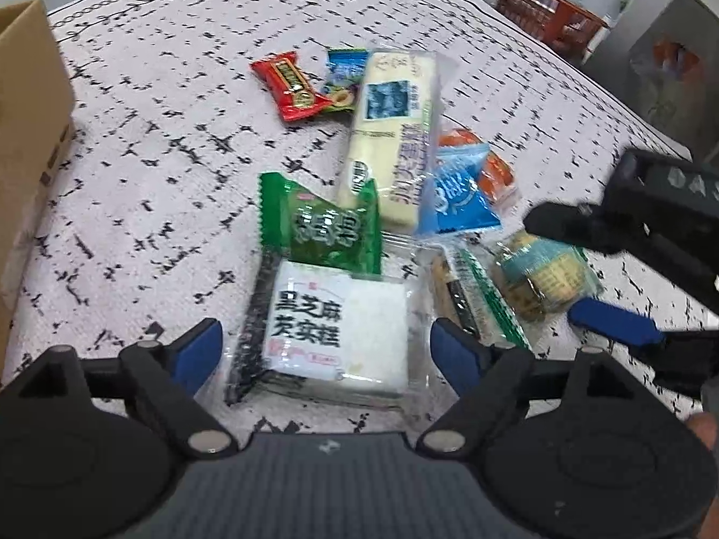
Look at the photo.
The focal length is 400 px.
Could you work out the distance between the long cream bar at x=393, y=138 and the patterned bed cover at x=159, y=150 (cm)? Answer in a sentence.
A straight line from the long cream bar at x=393, y=138 to the patterned bed cover at x=159, y=150 would be 13.2 cm long.

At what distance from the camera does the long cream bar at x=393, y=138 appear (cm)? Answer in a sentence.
The camera sees the long cream bar at x=393, y=138 at a depth of 20.0 cm.

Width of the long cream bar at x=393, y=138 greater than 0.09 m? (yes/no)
No

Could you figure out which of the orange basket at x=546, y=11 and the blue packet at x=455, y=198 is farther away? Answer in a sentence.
Comparing the blue packet at x=455, y=198 and the orange basket at x=546, y=11, the more distant object is the orange basket.

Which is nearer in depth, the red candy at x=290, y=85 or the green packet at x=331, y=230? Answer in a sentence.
Out of the red candy at x=290, y=85 and the green packet at x=331, y=230, closest to the camera is the green packet.

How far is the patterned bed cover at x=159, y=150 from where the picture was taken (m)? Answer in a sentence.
The patterned bed cover at x=159, y=150 lies at roughly 0.215 m from the camera.

